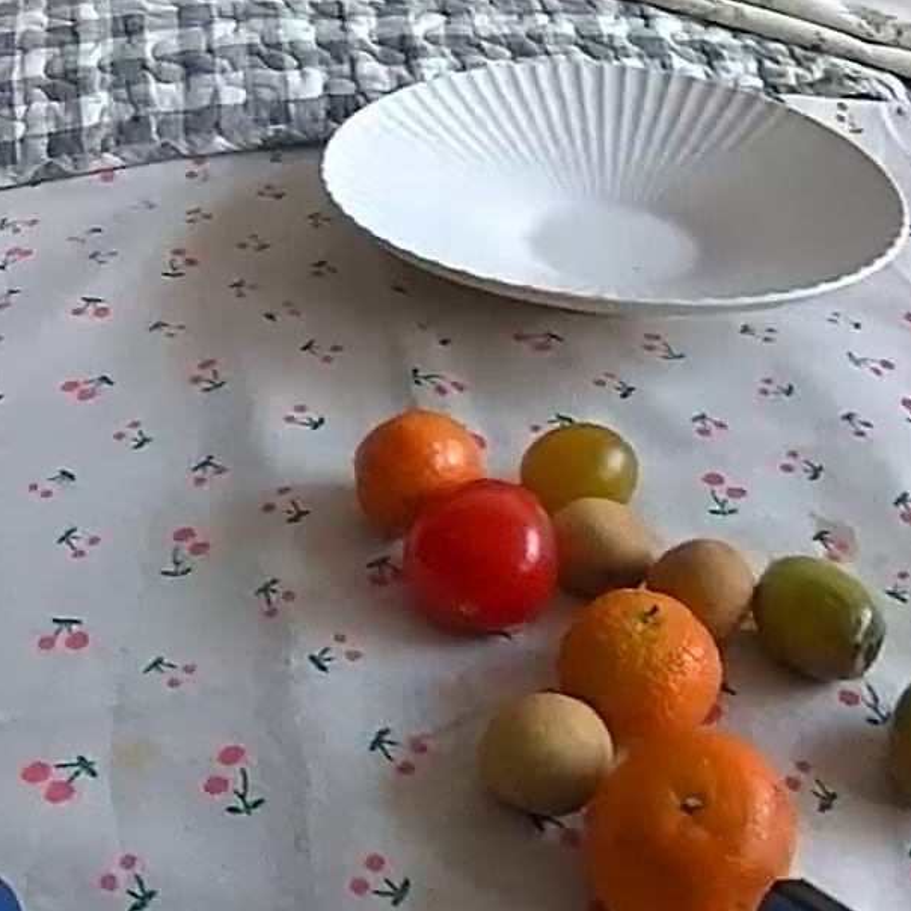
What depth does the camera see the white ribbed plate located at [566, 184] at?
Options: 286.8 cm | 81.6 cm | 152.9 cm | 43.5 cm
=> 43.5 cm
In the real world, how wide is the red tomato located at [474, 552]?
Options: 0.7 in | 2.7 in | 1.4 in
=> 1.4 in
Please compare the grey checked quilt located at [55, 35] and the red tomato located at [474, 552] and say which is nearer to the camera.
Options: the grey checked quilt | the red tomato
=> the red tomato
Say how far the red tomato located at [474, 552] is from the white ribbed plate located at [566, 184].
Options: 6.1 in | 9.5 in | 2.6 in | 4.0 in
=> 9.5 in
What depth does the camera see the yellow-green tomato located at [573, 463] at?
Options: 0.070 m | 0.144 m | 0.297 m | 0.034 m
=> 0.297 m
